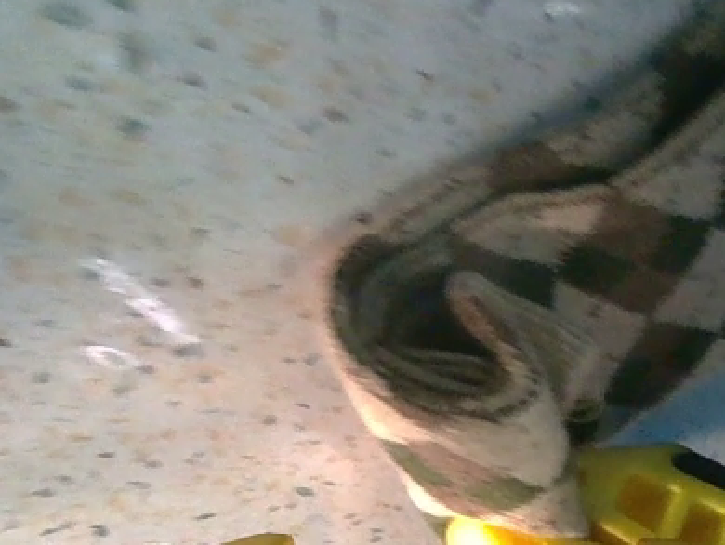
Question: From this vantage point, how far off is the brown-and-tan check sock at 677,235? Measure in inches.
Answer: 4.7

Question: From this vantage point, how far off is the surface at 32,47? Measure in inches.
Answer: 3.4

Question: From this vantage point, how far off is the surface at 118,116? Measure in inches.
Answer: 3.7

